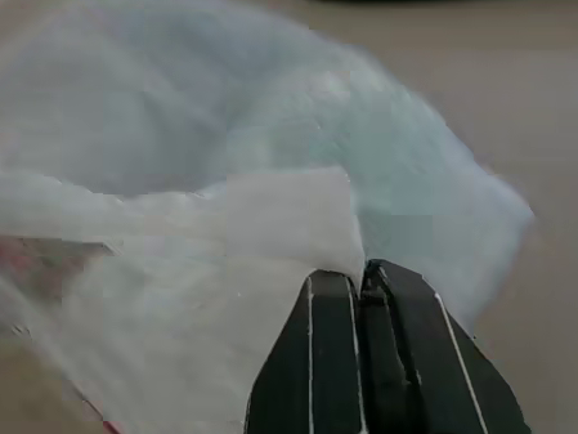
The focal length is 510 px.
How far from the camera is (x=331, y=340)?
66mm

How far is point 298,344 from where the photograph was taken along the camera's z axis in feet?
0.215

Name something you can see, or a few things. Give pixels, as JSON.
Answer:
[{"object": "bag", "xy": [153, 210]}]

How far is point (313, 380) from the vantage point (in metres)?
0.060

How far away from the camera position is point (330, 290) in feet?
0.255

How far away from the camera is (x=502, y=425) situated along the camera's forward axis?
0.057 metres

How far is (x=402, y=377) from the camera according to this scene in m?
0.062

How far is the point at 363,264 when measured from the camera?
0.290ft

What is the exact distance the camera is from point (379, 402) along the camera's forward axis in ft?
0.194
